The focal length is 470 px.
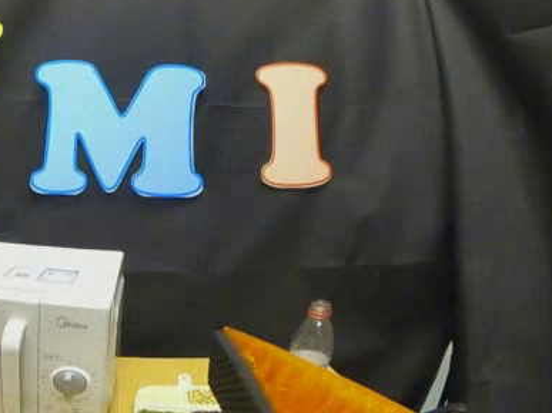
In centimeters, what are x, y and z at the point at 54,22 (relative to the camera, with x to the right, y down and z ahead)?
(-42.4, -42.5, 77.0)

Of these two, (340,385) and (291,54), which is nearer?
(340,385)

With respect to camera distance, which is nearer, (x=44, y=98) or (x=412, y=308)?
(x=44, y=98)

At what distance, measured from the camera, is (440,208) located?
1015 millimetres

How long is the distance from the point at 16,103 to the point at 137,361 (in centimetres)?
60.9

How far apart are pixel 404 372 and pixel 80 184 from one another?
883mm

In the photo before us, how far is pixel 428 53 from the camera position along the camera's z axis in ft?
3.236

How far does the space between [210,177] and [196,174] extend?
2.9 cm

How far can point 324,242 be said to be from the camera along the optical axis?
95.5 centimetres

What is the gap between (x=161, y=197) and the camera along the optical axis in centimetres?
85.1

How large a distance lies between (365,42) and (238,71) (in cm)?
33.4

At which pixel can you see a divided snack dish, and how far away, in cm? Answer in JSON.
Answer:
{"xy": [180, 412], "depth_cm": 58.4}

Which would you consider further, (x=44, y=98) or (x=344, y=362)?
(x=344, y=362)

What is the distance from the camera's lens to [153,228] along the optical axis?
2.789 feet

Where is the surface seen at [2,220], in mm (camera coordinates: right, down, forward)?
(-510, 41, 754)

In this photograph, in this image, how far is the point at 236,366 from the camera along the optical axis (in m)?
0.135

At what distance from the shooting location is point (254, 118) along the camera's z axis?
0.911 m

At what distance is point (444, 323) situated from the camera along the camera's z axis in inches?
39.90
